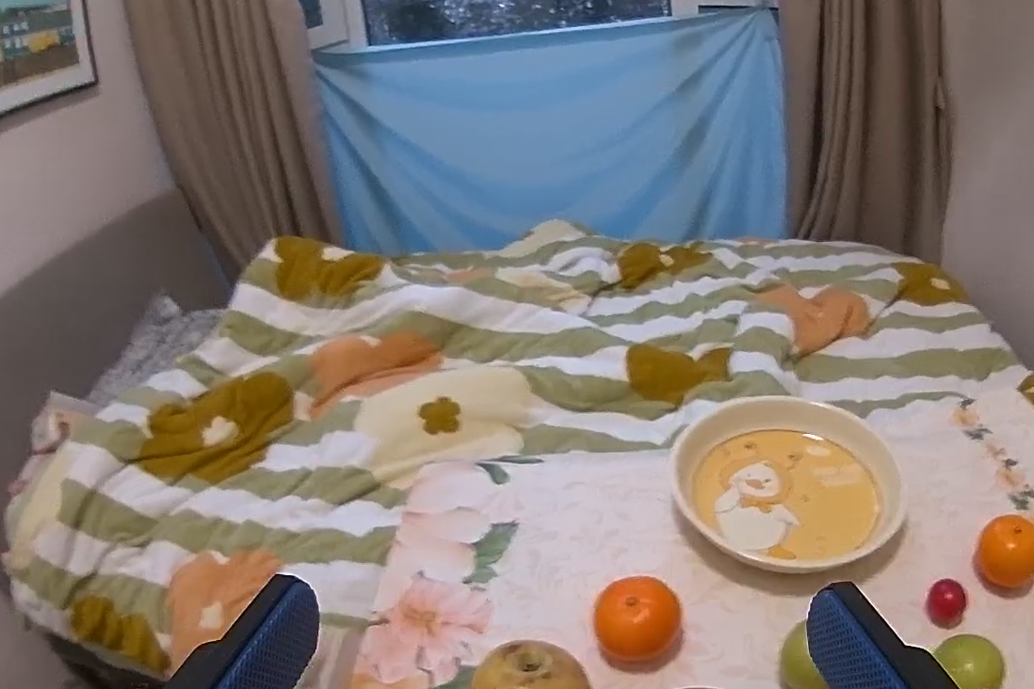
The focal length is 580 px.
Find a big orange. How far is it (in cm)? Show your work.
Pixel: (635, 619)
Edges: (593, 619), (681, 619)
Size in the image = 681 − 593 = 88 px
Physical size ≈ 5.6 cm
Depth = focal length × physical size ÷ size in the image = 580 × 5.6 ÷ 88 = 36.9 cm
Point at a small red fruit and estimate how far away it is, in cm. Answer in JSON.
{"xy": [948, 598], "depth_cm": 33.2}
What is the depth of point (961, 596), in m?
0.33
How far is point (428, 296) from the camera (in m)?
1.04
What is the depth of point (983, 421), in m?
0.50
